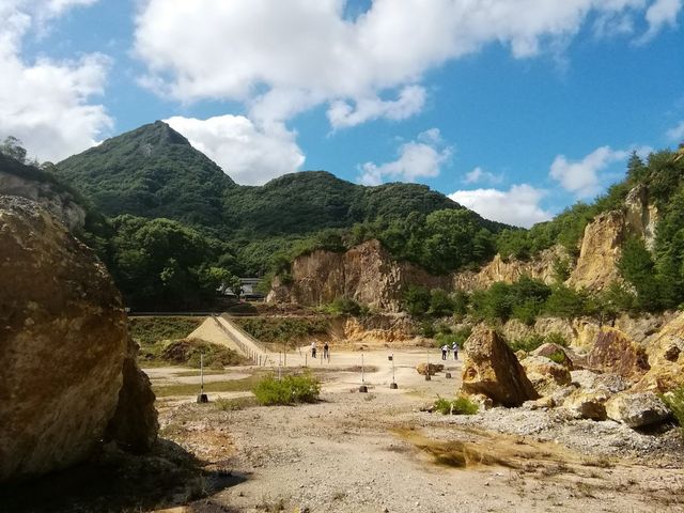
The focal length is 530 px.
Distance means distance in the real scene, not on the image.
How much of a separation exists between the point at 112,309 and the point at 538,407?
43.3ft

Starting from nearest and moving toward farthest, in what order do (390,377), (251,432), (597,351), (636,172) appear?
(251,432), (597,351), (390,377), (636,172)

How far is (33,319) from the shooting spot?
7629 mm

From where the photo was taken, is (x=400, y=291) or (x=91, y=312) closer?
(x=91, y=312)

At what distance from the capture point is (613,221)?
159ft

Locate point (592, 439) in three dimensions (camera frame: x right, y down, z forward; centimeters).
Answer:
(611, 447, 1294)

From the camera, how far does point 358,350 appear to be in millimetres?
55812

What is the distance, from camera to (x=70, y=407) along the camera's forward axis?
837cm

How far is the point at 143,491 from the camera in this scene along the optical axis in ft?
28.5

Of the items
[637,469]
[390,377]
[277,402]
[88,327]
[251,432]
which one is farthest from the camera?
[390,377]

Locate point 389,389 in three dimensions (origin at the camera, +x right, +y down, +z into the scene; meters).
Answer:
(2.33, 6.51, 25.98)

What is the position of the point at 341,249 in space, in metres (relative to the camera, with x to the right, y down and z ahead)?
(-0.08, -0.99, 76.00)

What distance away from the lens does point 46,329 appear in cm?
776

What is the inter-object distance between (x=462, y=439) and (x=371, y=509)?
6042 mm

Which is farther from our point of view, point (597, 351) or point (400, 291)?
point (400, 291)

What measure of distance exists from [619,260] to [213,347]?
3452cm

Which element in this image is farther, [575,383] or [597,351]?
[597,351]

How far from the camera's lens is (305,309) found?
226 feet

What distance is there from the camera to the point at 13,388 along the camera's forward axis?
742 cm

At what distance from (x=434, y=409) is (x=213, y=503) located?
11.4 metres

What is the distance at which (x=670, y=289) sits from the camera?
37.3 m

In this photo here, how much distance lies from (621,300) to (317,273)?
4264cm

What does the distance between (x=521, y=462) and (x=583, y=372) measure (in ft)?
39.9
